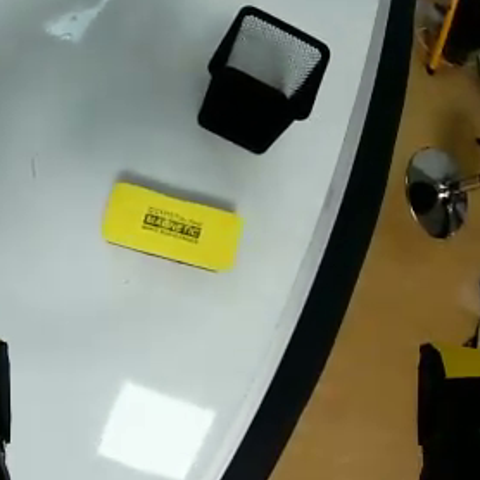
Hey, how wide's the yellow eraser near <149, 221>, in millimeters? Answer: I'd put it at 47 millimeters.
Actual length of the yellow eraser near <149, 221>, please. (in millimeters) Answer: It's 108 millimeters long.
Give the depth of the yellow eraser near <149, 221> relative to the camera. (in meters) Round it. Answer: Around 0.28 meters.
